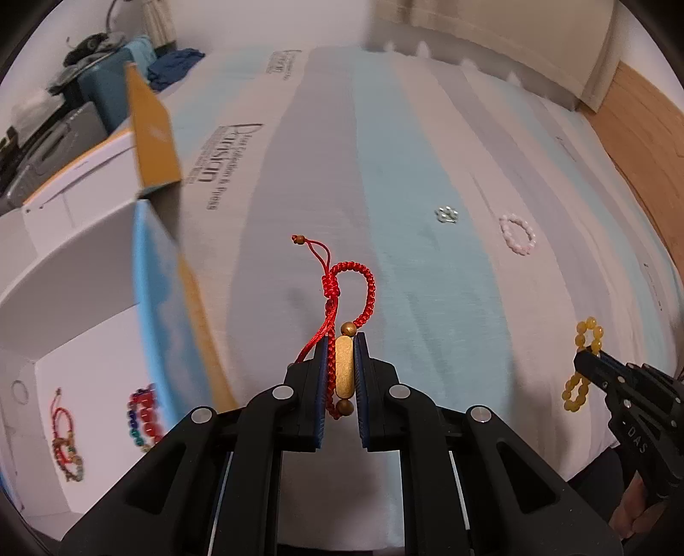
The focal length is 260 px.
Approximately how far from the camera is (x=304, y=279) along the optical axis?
25.9cm

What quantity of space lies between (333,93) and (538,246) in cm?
56.4

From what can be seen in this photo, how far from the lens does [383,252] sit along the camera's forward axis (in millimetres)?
283

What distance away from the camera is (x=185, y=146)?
39.4 cm

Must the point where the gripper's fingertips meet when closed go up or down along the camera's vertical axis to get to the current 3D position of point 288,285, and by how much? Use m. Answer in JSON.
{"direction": "up", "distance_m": 0.030}

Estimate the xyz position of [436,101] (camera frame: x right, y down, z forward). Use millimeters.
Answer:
(267, -495, 564)

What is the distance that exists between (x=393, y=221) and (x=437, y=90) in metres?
0.643

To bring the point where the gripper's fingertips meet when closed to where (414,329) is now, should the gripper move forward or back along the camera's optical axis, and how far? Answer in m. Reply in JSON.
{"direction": "forward", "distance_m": 0.111}

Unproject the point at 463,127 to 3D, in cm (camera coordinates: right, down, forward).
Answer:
(29.5, -36.5, 49.9)

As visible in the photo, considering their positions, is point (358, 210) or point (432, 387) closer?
point (432, 387)

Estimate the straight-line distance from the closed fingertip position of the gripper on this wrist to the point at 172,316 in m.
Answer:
0.110

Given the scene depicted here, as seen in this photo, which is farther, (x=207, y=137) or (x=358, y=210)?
(x=207, y=137)

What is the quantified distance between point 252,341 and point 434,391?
17.2cm

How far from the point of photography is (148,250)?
0.136 metres

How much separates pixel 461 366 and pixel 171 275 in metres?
0.267

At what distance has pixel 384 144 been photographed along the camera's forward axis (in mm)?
407

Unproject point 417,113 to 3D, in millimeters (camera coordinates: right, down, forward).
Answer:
(180, -386, 501)

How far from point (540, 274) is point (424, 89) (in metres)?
0.642

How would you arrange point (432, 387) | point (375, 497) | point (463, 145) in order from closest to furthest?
point (375, 497)
point (432, 387)
point (463, 145)

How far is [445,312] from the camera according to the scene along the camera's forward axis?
0.825 feet

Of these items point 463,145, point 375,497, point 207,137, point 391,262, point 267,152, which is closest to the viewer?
point 375,497

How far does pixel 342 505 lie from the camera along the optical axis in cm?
16.1

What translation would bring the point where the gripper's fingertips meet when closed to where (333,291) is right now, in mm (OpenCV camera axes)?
(-3, -29, 4)

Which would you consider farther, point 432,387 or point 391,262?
point 391,262

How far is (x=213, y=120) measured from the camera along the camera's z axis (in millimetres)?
449

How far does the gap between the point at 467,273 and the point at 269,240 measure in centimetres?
22.7

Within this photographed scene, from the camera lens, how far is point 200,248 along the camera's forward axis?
0.881 feet
